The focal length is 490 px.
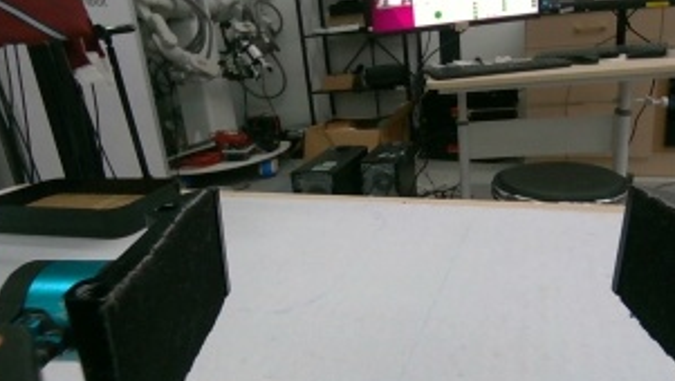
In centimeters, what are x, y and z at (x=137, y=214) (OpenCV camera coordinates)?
(-18.8, 2.2, 47.5)

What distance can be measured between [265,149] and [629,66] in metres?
2.31

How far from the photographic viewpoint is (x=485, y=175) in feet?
8.49

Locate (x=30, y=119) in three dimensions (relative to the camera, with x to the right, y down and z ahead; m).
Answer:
(-1.040, -0.240, 1.719)

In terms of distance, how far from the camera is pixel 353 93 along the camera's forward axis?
324.6cm

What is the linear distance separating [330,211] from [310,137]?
2.51m

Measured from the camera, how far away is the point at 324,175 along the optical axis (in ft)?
5.59

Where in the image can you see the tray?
(75, 205)

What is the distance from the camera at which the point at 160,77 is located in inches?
125.96

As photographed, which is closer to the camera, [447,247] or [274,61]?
[447,247]

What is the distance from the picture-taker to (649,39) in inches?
81.28

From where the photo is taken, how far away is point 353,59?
11.105 ft

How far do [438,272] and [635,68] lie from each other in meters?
1.29

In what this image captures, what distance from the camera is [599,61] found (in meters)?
1.50

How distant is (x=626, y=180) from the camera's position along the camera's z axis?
3.572 feet

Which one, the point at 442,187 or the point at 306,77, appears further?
the point at 306,77

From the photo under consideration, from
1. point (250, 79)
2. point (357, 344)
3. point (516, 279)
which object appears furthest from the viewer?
point (250, 79)

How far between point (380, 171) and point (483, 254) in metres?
1.50
